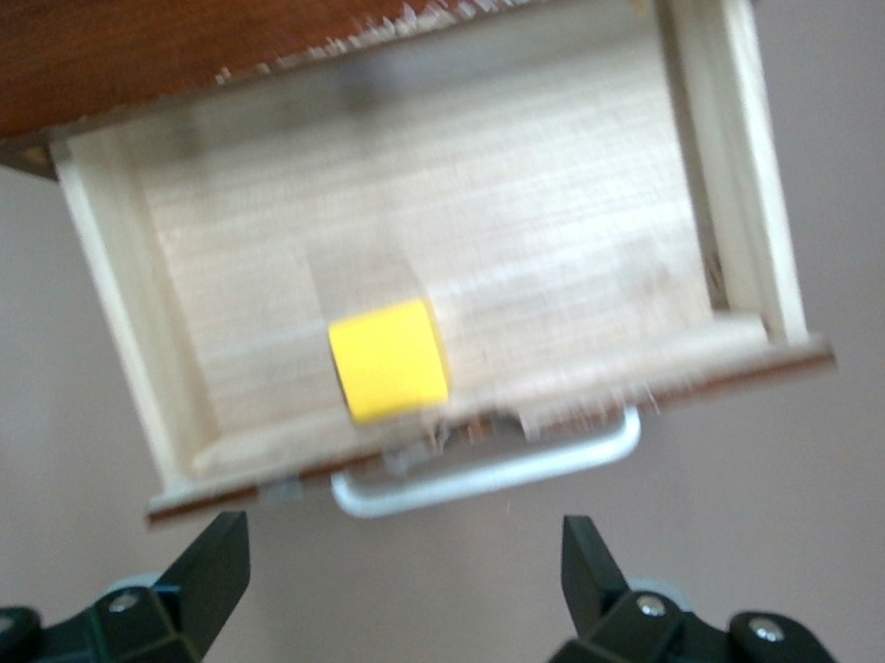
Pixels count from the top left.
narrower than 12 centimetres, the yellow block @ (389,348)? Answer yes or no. yes
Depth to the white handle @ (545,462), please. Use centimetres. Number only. 28.5
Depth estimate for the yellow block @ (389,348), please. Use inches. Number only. 10.0
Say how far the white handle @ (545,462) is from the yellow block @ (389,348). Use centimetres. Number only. 10.6
